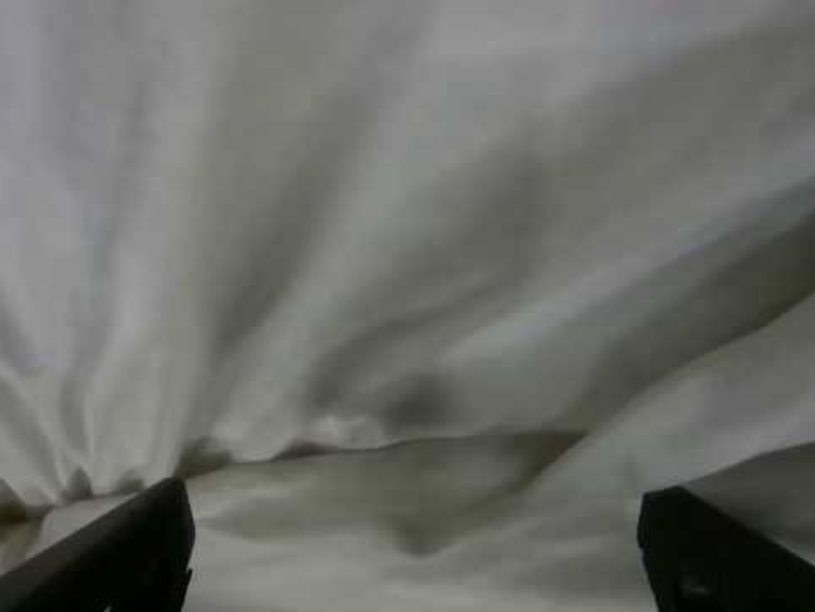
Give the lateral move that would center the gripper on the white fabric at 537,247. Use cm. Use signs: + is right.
1.7
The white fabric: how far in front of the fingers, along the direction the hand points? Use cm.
0.7
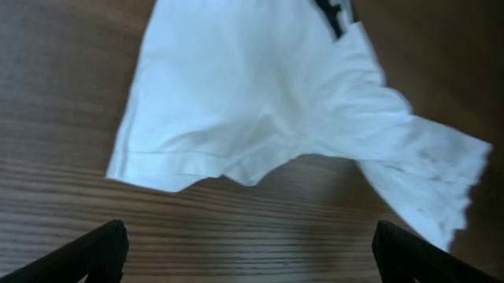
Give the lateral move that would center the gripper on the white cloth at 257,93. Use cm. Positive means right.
0.6
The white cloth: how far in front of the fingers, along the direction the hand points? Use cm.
19.4
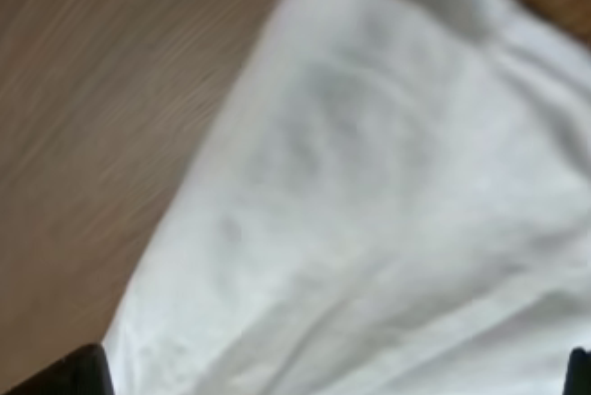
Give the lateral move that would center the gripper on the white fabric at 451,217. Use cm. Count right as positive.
2.9
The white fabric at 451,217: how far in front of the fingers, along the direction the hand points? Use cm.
7.8
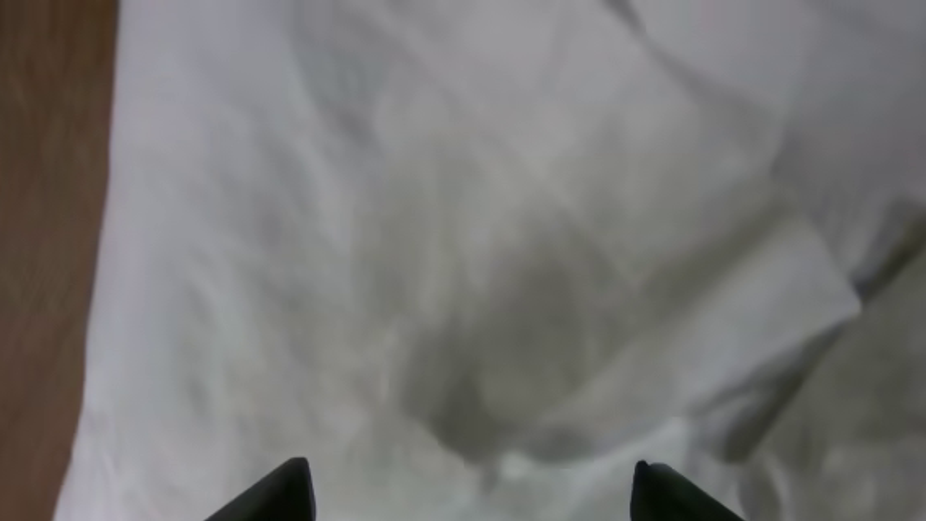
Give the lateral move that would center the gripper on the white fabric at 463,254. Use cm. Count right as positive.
-0.5
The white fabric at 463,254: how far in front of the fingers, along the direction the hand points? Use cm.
3.0
